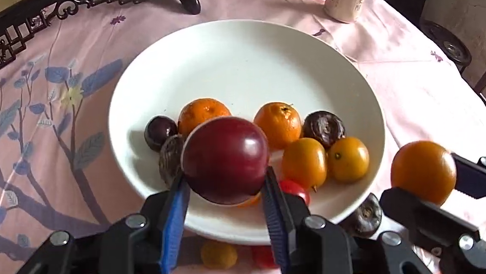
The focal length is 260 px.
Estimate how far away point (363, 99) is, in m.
0.243
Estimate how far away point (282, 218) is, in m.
0.084
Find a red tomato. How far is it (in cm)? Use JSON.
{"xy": [262, 255], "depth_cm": 15.5}
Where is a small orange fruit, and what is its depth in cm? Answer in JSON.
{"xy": [422, 169], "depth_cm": 8.8}
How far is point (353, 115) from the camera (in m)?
0.242
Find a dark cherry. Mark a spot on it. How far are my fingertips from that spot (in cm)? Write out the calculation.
Where the fingertips would meet: at (223, 174), depth ≈ 13.1 cm
Dark cherry: at (159, 129), depth ≈ 20.5 cm
Forward = object depth − fingertip depth = 20.5 − 13.1 = 7.4 cm
Right of the fingertips ≈ -5.2 cm
Down from the fingertips ≈ -1.7 cm
Straight-line distance = √(forward² + right² + down²) = √(7.4² + (-5.2)² + (-1.7)²) = 9.2 cm
